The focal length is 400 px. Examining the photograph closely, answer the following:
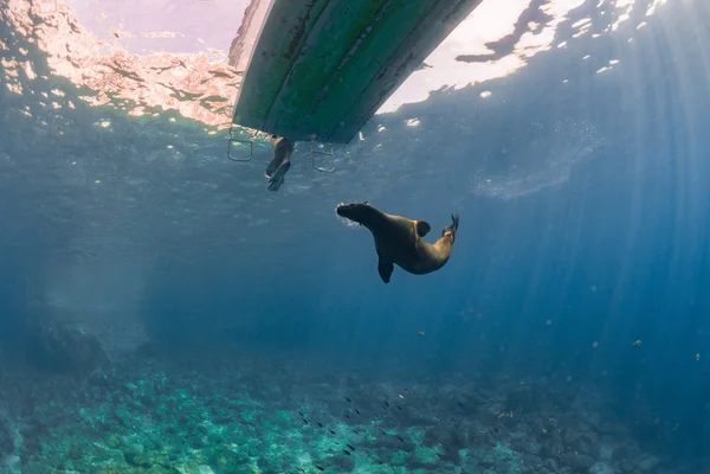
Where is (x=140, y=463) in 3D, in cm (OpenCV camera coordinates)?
(-592, 624, 1089)

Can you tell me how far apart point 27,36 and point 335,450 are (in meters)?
15.5

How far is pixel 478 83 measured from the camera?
17.1 meters

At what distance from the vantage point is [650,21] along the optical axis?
15047 mm

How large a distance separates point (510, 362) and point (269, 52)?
98.7 feet

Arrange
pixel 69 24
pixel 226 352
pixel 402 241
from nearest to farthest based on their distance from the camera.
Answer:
pixel 402 241, pixel 69 24, pixel 226 352

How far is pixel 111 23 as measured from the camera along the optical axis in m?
10.6

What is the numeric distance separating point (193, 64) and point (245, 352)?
28.0 m

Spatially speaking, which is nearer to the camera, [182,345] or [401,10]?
[401,10]

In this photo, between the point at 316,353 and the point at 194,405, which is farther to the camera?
the point at 316,353

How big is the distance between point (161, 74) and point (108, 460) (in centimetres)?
1201

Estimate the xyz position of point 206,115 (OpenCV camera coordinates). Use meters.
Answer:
(-6.26, -5.11, 16.67)

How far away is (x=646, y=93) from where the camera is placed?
22.6 m

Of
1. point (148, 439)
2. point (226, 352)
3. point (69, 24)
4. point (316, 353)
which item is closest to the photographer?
point (69, 24)

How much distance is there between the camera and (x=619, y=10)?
13.7 meters

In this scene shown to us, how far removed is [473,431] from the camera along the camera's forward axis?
41.6 feet

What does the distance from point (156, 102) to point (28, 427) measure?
523 inches

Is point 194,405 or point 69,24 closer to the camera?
point 69,24

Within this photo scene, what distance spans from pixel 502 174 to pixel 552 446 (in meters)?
23.9

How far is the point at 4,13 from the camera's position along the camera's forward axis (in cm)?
1057

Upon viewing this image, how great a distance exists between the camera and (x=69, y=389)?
19.7 m

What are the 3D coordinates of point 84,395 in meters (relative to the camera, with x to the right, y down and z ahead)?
(-12.51, 7.31, 18.30)

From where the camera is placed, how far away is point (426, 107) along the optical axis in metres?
18.7
